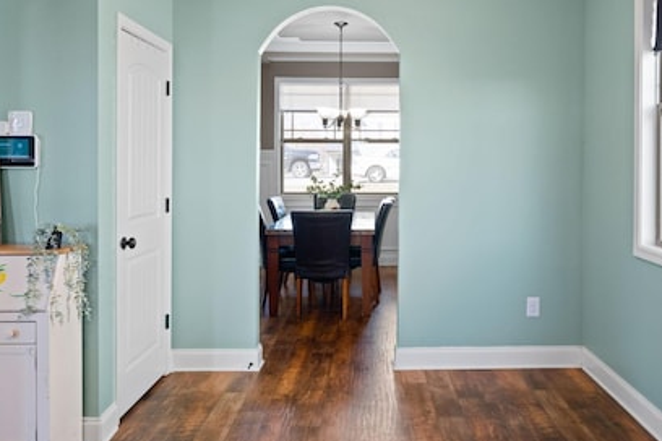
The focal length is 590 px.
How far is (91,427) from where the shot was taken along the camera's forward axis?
2936 mm

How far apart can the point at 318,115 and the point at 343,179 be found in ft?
2.86

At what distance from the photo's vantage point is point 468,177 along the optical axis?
3735mm

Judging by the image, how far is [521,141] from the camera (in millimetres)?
3692

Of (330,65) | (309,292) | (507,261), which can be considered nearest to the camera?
(507,261)

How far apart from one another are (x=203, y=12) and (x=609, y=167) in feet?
8.73

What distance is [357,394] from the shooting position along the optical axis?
3419 mm

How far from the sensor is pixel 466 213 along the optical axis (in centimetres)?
376

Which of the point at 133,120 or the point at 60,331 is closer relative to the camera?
the point at 60,331

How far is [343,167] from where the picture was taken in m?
7.66

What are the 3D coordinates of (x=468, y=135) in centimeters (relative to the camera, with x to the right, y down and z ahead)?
(89, -55, 371)

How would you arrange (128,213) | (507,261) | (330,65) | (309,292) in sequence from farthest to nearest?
(330,65) > (309,292) > (507,261) > (128,213)

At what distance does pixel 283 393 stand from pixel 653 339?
2000mm

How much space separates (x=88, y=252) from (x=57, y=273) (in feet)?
0.76

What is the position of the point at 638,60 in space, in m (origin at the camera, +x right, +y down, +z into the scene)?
(1.57, -0.81, 2.83)

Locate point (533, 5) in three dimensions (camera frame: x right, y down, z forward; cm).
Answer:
(130, -138, 360)

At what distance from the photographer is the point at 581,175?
367 cm

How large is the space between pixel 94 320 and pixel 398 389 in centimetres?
167

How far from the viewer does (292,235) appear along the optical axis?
5.02 metres

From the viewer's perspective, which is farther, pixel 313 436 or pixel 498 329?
pixel 498 329

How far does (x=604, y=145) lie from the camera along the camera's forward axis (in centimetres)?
333

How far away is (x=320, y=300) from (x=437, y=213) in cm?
225

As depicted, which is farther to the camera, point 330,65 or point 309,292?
point 330,65
